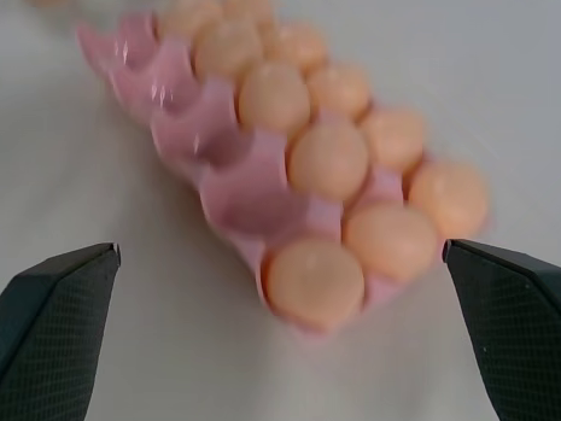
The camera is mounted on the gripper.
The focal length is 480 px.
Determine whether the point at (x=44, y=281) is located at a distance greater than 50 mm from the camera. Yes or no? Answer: yes
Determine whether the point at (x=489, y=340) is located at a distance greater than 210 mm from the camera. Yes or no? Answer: no
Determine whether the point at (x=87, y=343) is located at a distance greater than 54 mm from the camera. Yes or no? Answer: yes
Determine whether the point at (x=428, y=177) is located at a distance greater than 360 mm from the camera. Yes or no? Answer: no
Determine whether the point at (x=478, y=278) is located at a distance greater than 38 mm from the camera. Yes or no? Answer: yes
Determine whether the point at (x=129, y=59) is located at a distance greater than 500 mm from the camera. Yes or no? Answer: no
